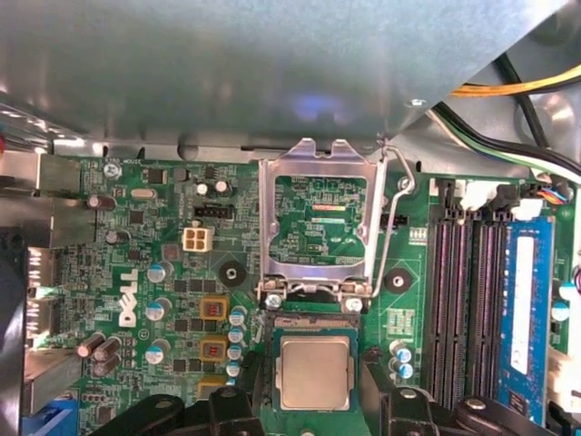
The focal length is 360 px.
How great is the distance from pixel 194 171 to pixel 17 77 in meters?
0.077

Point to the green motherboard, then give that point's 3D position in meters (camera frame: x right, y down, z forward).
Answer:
[414,313], at (0.057, 0.041, 0.163)

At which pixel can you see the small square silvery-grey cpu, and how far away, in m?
(313, 373), 0.153 m

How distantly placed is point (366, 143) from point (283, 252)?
0.194 ft

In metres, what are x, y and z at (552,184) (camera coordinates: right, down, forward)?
(0.117, -0.017, 0.158)

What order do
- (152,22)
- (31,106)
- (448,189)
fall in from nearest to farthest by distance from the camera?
(152,22), (31,106), (448,189)

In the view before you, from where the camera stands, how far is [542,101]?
172 millimetres

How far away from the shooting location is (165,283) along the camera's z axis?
0.531 ft

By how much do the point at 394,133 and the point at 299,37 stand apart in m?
0.077

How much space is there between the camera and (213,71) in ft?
0.263

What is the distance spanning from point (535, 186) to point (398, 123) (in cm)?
8.4

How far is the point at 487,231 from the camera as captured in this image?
155 millimetres

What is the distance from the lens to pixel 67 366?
0.151 metres

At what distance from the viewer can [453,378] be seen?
159 millimetres

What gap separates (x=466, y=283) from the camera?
15.7 centimetres

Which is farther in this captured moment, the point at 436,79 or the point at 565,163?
the point at 565,163

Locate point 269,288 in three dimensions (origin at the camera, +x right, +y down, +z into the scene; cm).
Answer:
(-0.9, 2.9, 15.7)

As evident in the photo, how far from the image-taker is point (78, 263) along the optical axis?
0.162 m

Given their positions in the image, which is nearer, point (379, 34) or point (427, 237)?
point (379, 34)
